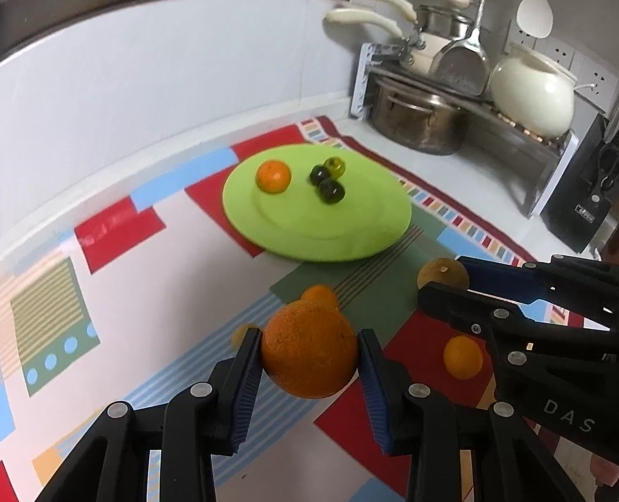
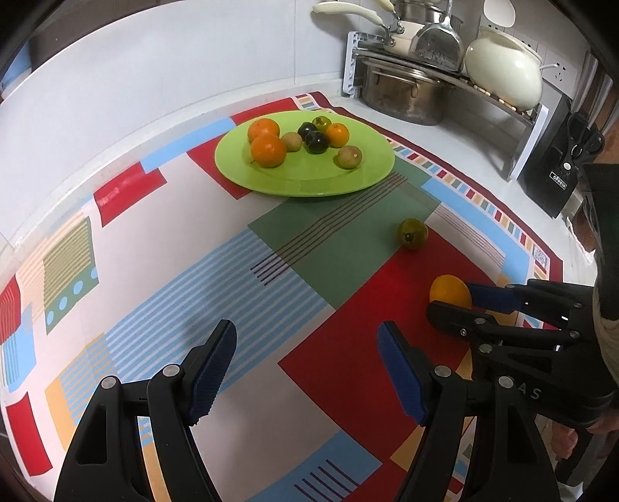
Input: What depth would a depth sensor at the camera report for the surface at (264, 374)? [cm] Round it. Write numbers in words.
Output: fourteen centimetres
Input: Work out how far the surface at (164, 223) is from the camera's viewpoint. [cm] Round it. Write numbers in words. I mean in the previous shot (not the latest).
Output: thirty-one centimetres
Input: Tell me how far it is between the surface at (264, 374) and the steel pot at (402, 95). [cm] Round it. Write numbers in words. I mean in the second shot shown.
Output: forty-eight centimetres
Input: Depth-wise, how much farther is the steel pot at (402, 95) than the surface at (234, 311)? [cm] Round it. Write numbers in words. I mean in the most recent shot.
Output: seventeen centimetres
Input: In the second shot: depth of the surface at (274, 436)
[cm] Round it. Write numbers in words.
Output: twelve centimetres
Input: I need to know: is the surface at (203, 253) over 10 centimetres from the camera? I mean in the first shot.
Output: yes
